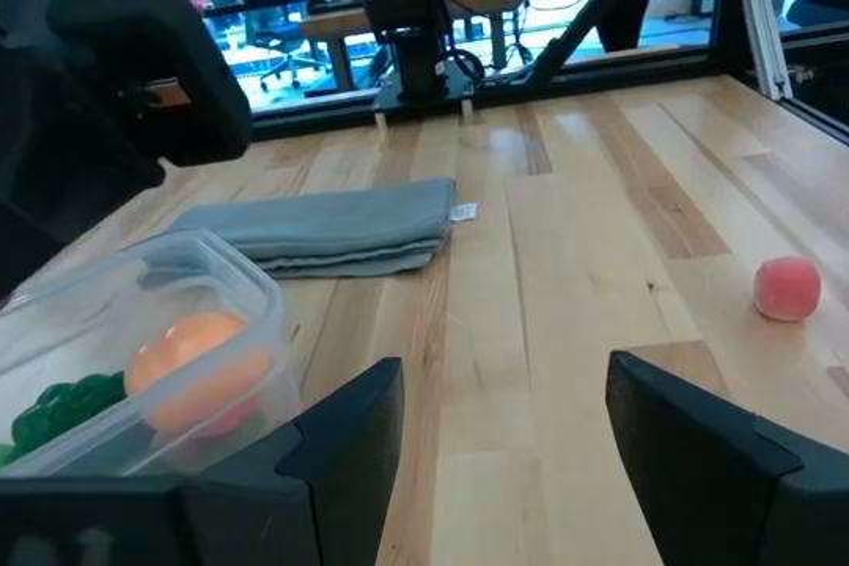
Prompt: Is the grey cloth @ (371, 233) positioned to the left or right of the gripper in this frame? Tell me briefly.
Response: Should be left.

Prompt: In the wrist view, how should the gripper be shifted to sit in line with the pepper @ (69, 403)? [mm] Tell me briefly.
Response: About 170 millimetres left and 60 millimetres down.

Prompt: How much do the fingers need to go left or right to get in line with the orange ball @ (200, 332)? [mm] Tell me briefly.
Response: 112 millimetres left or so.

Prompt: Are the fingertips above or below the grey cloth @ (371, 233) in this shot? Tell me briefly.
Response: In the shot, the fingertips are below the grey cloth @ (371, 233).

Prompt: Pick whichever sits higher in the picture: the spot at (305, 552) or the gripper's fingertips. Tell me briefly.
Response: The gripper's fingertips are higher in the picture.

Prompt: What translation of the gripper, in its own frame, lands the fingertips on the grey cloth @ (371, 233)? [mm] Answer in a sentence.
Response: You'd move 73 millimetres left, 35 millimetres down and 273 millimetres forward.

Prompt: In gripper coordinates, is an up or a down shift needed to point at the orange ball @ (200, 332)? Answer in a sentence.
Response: The gripper should go down.

